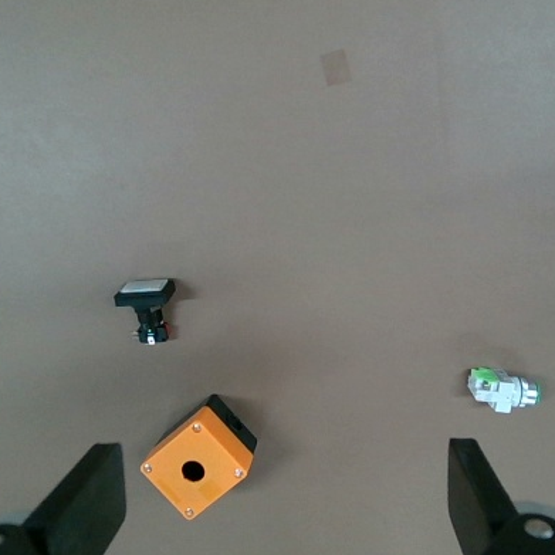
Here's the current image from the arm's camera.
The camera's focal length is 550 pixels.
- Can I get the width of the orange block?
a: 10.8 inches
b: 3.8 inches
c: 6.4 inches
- b
